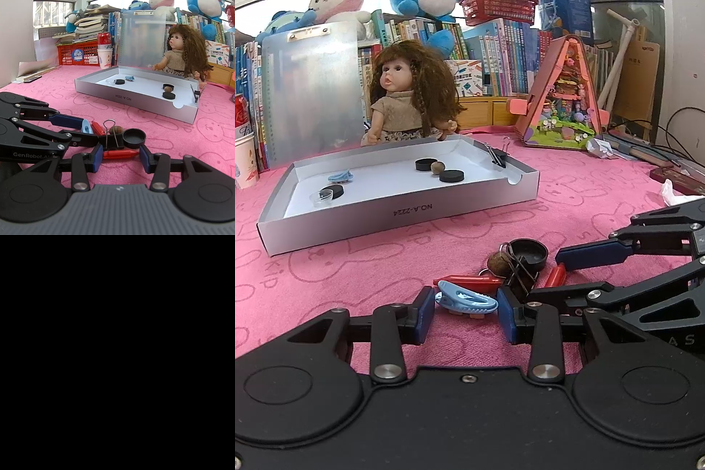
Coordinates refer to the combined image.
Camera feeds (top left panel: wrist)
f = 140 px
the black cap seen at <134, 138> real width (mm):
30
